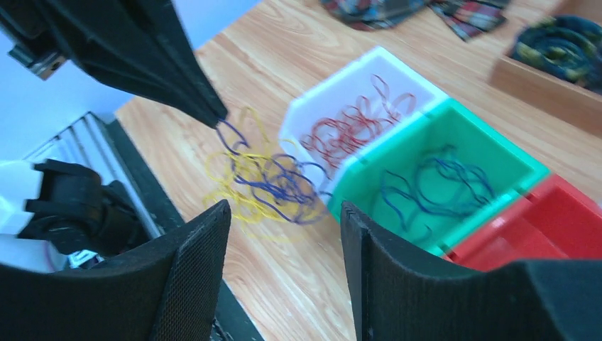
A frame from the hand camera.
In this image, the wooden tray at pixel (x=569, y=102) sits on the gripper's right.
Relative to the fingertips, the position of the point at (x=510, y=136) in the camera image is higher.
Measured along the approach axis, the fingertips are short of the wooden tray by 207 mm.
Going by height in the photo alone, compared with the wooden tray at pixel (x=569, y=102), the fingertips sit lower.
